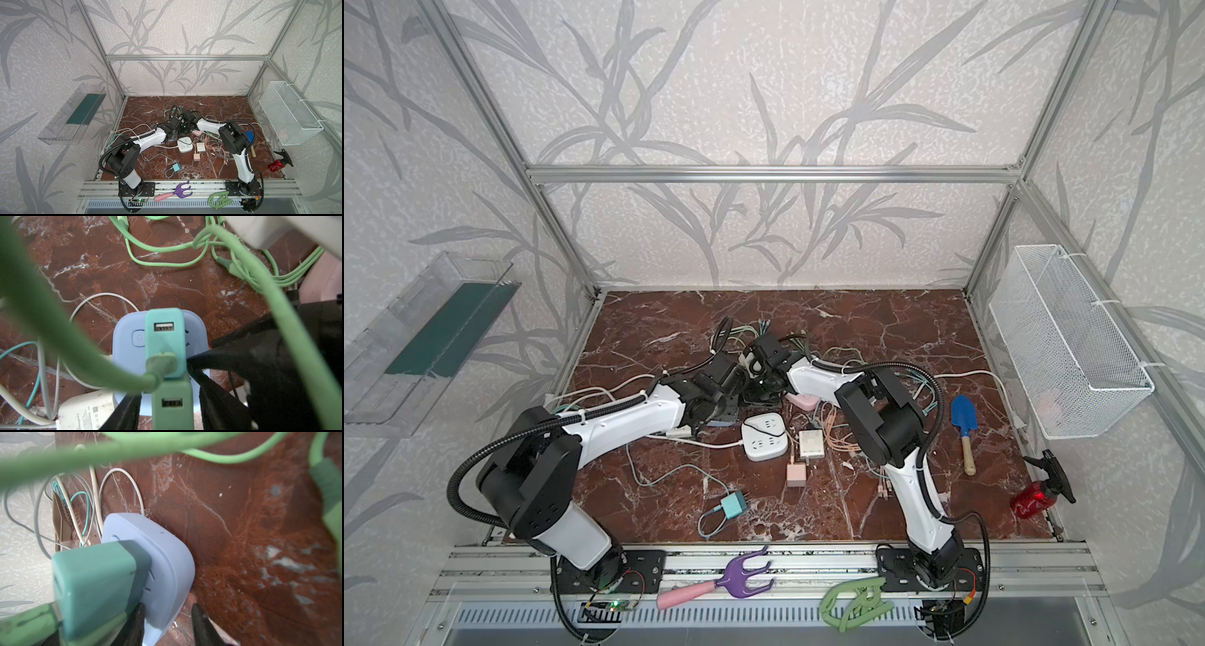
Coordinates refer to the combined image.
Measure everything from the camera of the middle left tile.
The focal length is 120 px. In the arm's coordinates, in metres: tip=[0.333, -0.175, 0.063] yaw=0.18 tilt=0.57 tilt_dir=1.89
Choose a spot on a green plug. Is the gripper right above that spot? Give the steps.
Green plug: at (172, 412)
Spot straight below the gripper: (169, 391)
Offset right in the image ≈ 0.004 m
Offset up in the image ≈ 0.000 m
Image right, in the arm's axes = (cos(yaw), sin(yaw)) = (cos(0.18), sin(0.18)) = (0.984, 0.179)
Image up, in the arm's axes = (-sin(yaw), cos(yaw)) = (-0.179, 0.984)
Move = offset right × image right + offset up × image up = 0.004 × (0.984, 0.179) + 0.000 × (-0.179, 0.984) = (0.004, 0.001) m
Target = tip + move = (0.333, -0.175) + (0.004, 0.001) = (0.337, -0.174) m
Distance to move = √(0.004² + 0.001²) = 0.004 m
Lined up (within 0.02 m)? 0.004 < 0.02, so yes
